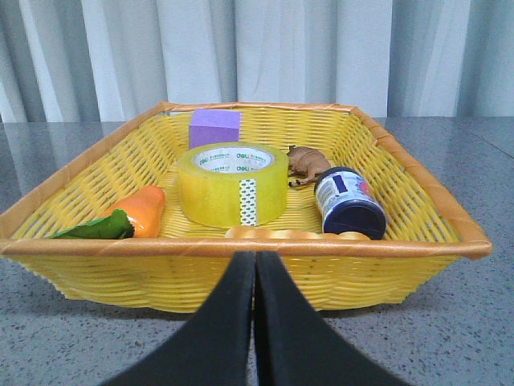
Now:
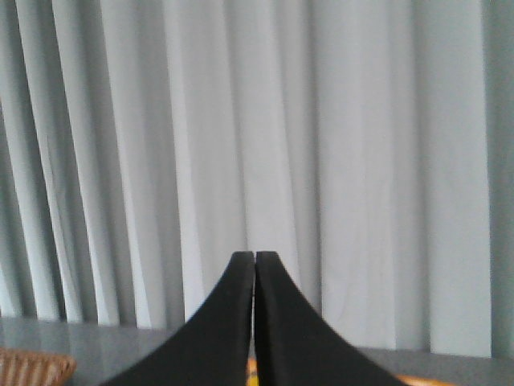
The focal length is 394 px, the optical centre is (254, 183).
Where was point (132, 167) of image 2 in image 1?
out of view
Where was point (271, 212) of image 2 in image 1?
out of view
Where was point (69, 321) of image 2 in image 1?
out of view
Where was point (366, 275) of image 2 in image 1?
[280, 34]
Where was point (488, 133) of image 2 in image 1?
out of view
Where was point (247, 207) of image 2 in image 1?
out of view
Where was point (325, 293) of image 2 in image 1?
[240, 60]
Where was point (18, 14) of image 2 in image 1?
out of view
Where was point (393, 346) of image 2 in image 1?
hidden
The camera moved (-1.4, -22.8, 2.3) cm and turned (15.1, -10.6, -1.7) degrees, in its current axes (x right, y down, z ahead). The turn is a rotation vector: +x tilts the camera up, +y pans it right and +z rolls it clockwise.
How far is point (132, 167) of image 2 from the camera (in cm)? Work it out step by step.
Match in image 1: out of view, so can't triangulate
Depth ≈ 75.6 cm
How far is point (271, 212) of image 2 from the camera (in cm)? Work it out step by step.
Match in image 1: out of view, so can't triangulate
Depth ≈ 71.3 cm
